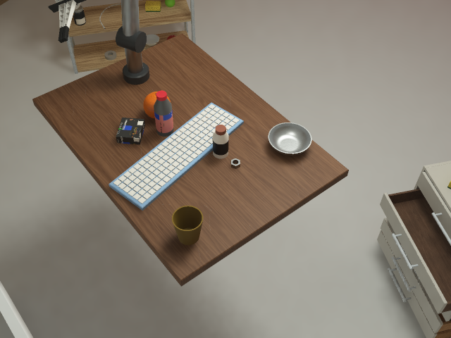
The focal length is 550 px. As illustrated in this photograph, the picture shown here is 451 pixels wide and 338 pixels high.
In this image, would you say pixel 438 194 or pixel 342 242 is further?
pixel 342 242

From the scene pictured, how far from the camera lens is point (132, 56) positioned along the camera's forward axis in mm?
1731

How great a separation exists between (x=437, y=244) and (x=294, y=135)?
881mm

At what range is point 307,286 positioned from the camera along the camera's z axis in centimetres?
233.7

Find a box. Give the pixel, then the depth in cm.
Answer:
[130,131], 162.0 cm

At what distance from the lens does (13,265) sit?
2.391 metres

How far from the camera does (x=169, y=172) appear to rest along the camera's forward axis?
60.38 inches

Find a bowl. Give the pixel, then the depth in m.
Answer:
(289,139), 1.639 m

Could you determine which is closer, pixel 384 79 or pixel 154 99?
pixel 154 99

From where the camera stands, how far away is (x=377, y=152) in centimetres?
284.9

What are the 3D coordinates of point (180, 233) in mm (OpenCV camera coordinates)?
(-112, 158, 1349)

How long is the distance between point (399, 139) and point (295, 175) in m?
1.555

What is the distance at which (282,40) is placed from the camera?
3473 mm

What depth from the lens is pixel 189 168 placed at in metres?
1.555

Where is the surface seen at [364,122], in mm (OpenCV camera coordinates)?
(758, -255, 2996)

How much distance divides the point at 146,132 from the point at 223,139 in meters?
0.264

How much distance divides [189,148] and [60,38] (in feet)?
1.501

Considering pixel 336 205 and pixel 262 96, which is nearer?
pixel 336 205

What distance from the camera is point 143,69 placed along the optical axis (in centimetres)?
179.7
